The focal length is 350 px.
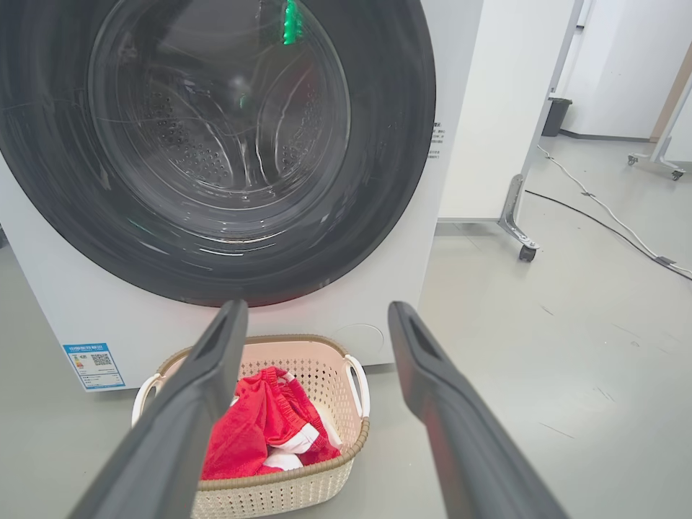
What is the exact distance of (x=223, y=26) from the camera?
14.40 inches

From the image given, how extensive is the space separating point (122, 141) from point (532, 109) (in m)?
1.048

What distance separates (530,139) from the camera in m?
1.078

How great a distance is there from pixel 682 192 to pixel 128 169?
255.4cm

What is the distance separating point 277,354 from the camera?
0.560m

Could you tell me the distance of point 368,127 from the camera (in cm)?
41.1

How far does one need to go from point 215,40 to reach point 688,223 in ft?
6.467

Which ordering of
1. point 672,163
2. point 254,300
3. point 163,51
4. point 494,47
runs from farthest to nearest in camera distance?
point 672,163
point 494,47
point 254,300
point 163,51

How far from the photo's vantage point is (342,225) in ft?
1.493

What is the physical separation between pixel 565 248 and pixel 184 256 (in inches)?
48.63

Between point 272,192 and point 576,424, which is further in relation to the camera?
point 576,424

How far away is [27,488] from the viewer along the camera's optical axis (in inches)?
17.75

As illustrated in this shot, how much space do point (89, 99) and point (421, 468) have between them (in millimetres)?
642

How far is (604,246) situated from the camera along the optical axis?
1.272m

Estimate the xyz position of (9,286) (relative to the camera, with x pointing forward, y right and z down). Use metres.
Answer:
(0.825, -0.842, 0.068)

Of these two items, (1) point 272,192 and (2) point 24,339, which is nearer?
(1) point 272,192

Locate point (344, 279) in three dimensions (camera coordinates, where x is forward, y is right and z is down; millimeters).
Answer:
(542, -2, 32)

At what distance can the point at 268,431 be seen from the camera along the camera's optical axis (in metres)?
0.435

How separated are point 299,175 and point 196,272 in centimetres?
18.4

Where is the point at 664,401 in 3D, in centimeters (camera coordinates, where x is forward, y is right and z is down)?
(68.6, 59.8, 26.7)

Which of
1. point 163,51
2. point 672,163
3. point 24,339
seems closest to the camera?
point 163,51

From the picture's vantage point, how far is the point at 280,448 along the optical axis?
430mm

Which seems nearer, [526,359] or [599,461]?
[599,461]
